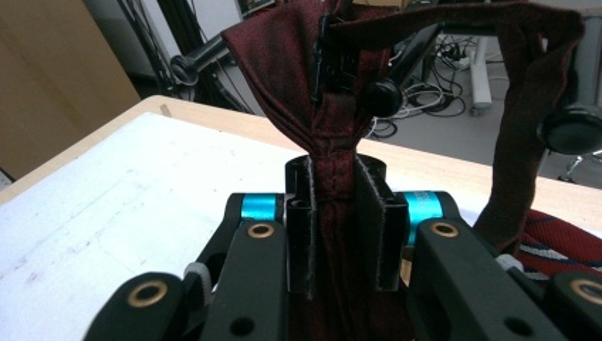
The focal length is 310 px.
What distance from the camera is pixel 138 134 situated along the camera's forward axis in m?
0.49

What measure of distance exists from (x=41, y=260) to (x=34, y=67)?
1595 millimetres

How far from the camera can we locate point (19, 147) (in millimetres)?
1506

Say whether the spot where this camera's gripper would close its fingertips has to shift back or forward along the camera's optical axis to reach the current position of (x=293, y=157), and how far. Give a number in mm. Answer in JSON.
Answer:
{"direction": "forward", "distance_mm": 255}

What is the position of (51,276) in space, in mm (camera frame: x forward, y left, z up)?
(307, 250, -107)

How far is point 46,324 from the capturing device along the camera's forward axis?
0.882 feet

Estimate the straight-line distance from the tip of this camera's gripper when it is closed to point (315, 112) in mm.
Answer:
27

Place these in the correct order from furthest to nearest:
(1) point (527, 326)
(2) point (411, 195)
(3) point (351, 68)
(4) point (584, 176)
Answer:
(4) point (584, 176) > (3) point (351, 68) > (2) point (411, 195) > (1) point (527, 326)

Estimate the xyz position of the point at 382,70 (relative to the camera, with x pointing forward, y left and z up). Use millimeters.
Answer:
(111, -30, 36)

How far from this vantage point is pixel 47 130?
61.38 inches

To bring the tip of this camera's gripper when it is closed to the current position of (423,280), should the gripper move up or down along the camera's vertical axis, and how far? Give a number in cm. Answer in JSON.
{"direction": "down", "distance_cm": 1.8}

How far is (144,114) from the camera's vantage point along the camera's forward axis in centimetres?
53.7

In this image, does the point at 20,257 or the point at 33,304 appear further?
the point at 20,257

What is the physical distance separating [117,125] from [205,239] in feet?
1.24

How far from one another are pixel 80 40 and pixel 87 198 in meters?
1.59

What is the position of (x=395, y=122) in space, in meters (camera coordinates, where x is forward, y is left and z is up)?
(1.456, -0.446, 0.222)

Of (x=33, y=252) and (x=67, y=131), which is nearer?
(x=33, y=252)

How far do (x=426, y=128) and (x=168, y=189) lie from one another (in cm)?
125.9

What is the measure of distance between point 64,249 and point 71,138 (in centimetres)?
166.1

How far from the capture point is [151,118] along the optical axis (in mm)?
519

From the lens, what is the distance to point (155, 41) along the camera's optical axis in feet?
3.69

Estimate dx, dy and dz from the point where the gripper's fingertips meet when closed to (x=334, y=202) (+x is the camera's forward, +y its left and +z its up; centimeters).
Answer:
(-0.5, -0.3, -0.5)

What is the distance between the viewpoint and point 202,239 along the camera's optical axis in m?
0.30

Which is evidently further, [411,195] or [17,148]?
[17,148]

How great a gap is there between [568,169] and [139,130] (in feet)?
4.25

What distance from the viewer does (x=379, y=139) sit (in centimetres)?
139.2

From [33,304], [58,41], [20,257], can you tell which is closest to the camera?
[33,304]
